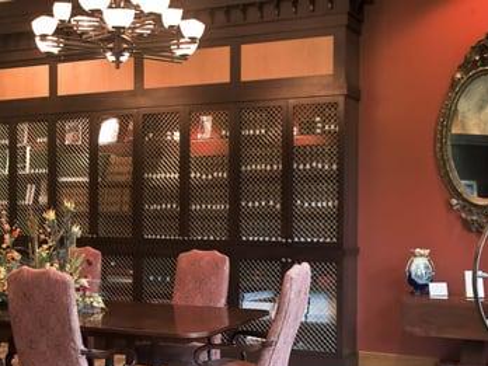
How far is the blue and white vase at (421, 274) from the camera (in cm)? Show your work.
Edge pixels: (420, 248), (420, 294)
Real size: about 36.4 cm
Size in the image = 294 - 248 = 46 px
Focal length: about 830 px
Distance from the camera = focal length * real size / size in the image = 830 * 36.4 / 46 = 656.8 cm
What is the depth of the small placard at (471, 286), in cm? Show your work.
Edge pixels: (472, 270), (472, 298)
Real size: about 22.2 cm
Size in the image = 298 - 270 = 28 px
Distance from the camera = focal length * real size / size in the image = 830 * 22.2 / 28 = 658.1 cm
